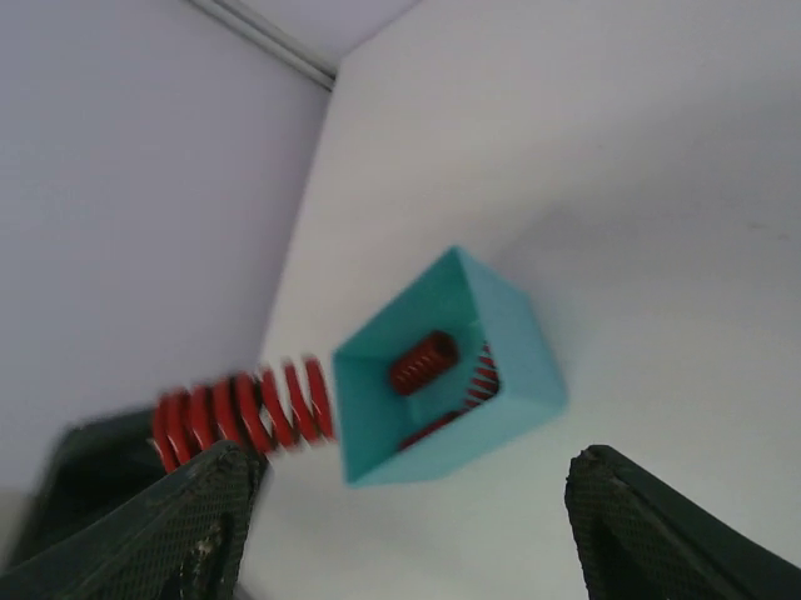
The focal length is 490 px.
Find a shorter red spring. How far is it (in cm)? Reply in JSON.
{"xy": [424, 363], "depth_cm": 36.7}
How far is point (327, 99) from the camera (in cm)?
77.3
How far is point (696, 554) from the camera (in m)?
0.06
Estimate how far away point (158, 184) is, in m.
0.60
